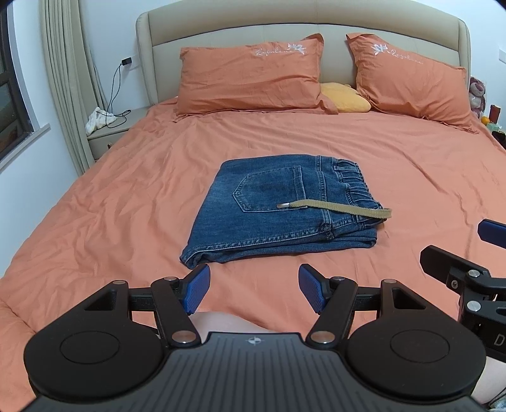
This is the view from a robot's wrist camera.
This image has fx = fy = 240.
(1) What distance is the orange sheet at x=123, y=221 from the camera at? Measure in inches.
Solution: Roughly 17.5 inches from the viewpoint.
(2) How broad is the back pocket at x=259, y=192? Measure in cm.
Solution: About 12.4 centimeters, judging by the image.
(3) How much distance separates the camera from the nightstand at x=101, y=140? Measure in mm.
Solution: About 1094 millimeters from the camera.
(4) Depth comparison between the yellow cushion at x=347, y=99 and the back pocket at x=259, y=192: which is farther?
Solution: I'd go with the yellow cushion.
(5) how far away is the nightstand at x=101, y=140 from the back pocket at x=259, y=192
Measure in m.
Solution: They're about 1.184 meters apart.
